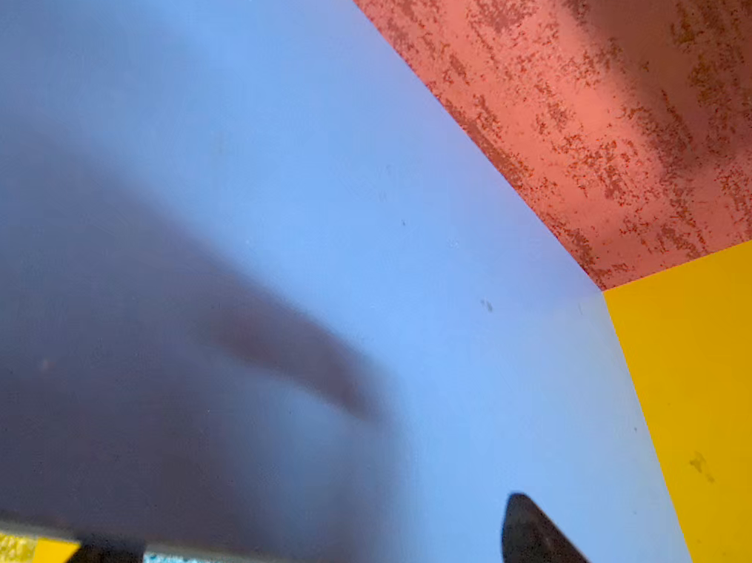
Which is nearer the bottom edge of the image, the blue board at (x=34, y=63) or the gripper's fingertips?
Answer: The gripper's fingertips.
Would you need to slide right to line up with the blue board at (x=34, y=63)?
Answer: Nope.
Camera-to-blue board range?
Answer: 3.5 in.
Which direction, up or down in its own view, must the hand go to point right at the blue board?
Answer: Up.
